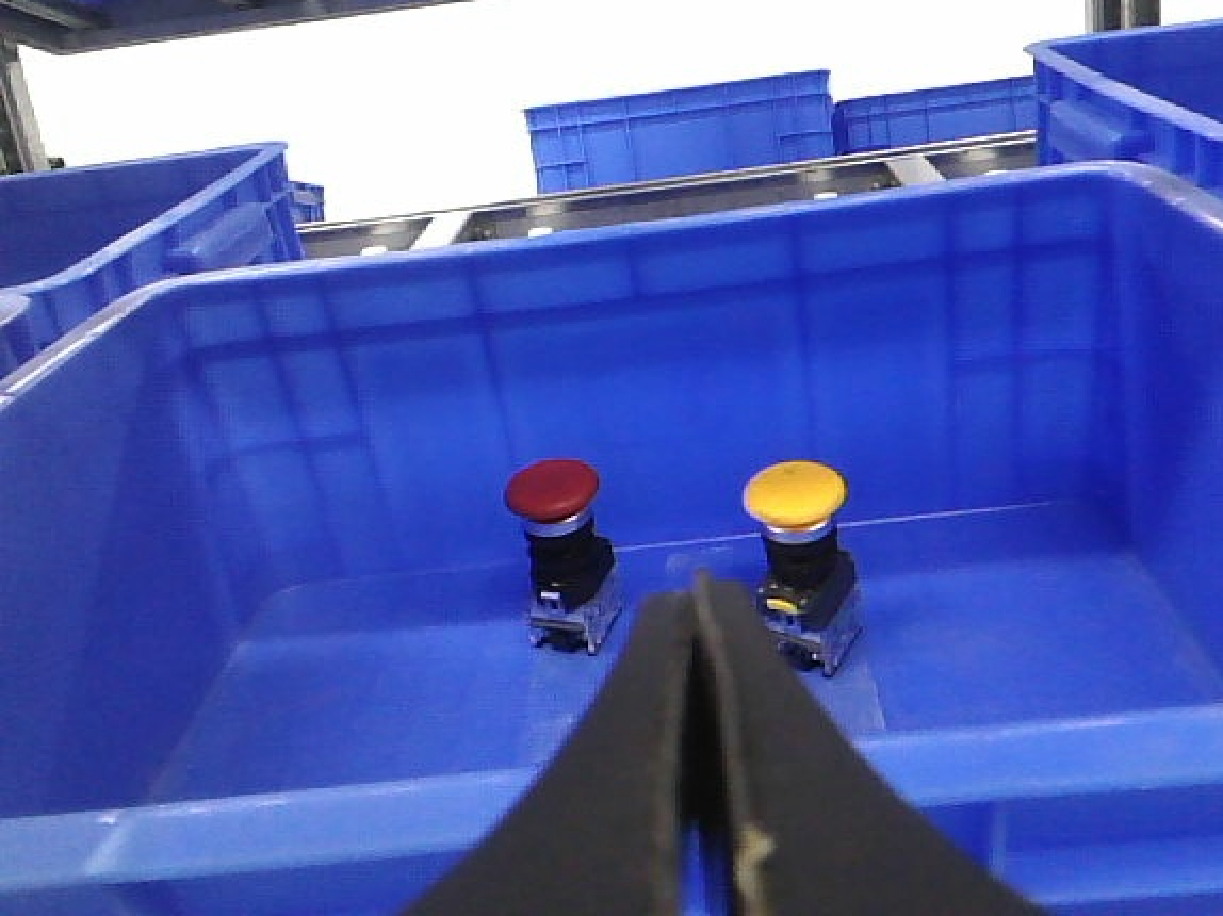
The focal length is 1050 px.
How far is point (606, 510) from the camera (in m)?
0.50
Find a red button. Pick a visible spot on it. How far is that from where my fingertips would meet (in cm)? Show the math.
Where the fingertips would meet: at (702, 668), depth: about 11.7 cm
Red button: at (557, 491), depth: about 42.5 cm
Forward = object depth - fingertip depth = 42.5 - 11.7 = 30.8 cm
Right of the fingertips: about -5.1 cm
Down from the fingertips: about 1.3 cm
Distance = sqrt(forward^2 + right^2 + down^2) = sqrt(30.8^2 + (-5.1)^2 + 1.3^2) = 31.2 cm
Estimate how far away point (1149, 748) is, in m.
0.16
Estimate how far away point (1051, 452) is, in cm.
48.8
